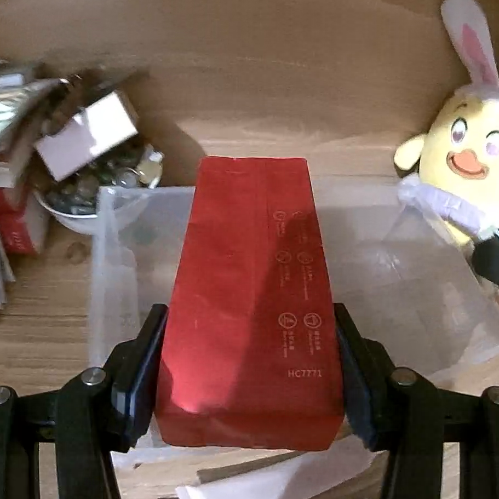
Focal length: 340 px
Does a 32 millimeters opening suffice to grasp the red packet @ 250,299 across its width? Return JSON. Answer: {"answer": false}
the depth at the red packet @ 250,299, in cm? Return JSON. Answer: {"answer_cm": 10.7}
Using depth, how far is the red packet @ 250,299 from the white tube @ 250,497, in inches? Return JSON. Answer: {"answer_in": 5.0}
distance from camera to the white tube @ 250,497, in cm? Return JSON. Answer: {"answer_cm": 13.9}
